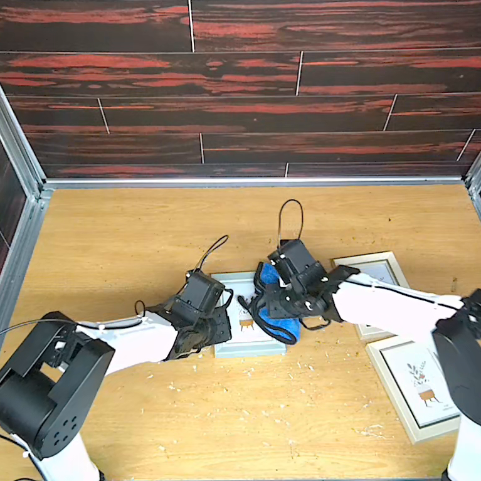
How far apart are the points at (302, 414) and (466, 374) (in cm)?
43.1
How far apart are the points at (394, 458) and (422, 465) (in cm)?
4.7
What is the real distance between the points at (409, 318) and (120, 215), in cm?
81.1
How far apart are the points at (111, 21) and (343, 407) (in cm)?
87.1
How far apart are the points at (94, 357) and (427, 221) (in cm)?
92.8
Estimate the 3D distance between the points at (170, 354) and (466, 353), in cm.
39.8
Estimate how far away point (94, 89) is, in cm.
102.4
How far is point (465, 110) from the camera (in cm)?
108.5
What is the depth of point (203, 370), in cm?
90.8
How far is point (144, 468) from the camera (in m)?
0.801
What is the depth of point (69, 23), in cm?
91.3
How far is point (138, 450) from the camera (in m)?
0.822
